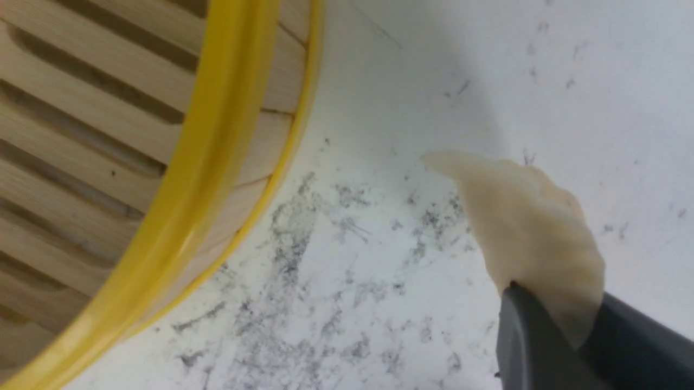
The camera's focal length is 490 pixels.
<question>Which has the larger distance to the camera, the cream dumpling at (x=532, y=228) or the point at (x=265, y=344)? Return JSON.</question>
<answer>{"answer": "point at (x=265, y=344)"}</answer>
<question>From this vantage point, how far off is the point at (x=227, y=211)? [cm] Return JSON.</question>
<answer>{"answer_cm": 10.9}</answer>
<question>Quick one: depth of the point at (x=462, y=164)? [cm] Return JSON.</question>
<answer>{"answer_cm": 13.2}</answer>
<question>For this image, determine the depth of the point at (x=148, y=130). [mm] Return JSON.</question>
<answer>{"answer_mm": 124}</answer>
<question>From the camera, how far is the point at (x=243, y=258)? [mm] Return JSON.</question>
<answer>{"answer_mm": 157}</answer>
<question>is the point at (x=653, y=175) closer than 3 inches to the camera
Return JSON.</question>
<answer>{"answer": false}</answer>
